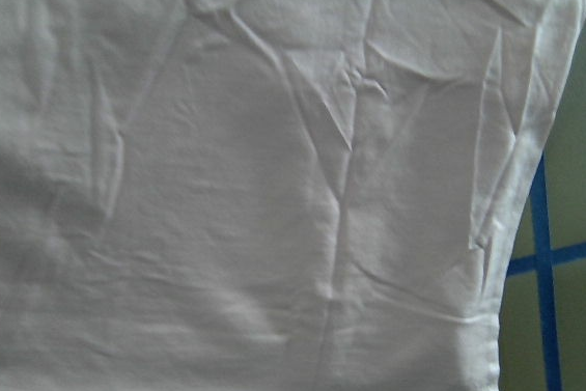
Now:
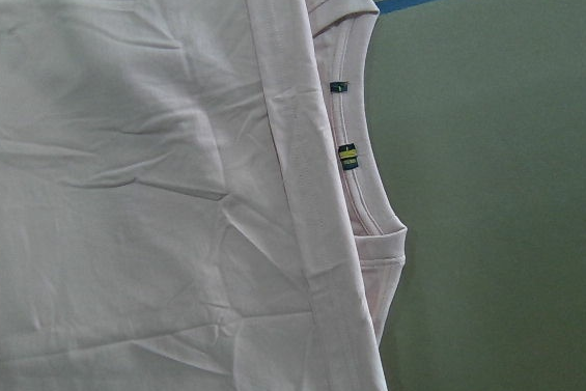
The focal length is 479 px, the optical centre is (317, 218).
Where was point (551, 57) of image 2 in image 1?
out of view
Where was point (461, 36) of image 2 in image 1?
out of view
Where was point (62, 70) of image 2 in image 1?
out of view
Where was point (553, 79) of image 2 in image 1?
out of view
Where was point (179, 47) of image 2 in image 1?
out of view
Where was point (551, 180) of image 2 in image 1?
out of view
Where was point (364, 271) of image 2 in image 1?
out of view
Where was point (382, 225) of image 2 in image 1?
out of view
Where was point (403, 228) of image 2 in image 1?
out of view
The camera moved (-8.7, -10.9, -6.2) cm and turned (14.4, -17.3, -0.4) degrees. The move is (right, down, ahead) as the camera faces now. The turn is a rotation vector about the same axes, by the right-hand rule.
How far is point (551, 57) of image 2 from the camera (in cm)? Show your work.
Same point in image 1: out of view, so can't triangulate
Depth ≈ 32.1 cm
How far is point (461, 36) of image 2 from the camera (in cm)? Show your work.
Same point in image 1: out of view, so can't triangulate
Depth ≈ 33.1 cm
